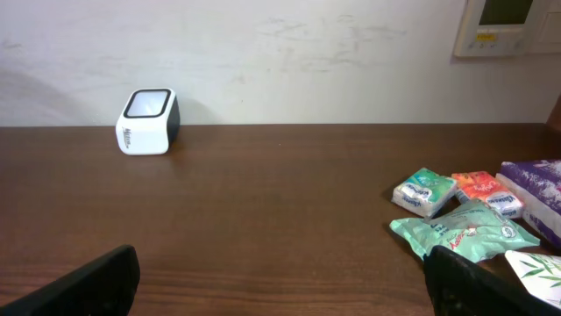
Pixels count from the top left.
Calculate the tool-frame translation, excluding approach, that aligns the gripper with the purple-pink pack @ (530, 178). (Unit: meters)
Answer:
right by 0.299m and down by 0.091m
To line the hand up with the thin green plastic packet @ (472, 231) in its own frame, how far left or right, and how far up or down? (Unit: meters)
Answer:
right by 0.202m and down by 0.122m
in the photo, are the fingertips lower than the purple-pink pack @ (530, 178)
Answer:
yes
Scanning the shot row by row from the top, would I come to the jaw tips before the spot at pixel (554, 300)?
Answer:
yes
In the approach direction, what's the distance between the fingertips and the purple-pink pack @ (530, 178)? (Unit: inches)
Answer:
about 8.8in
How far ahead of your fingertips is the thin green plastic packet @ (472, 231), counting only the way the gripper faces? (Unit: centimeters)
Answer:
about 16.6cm
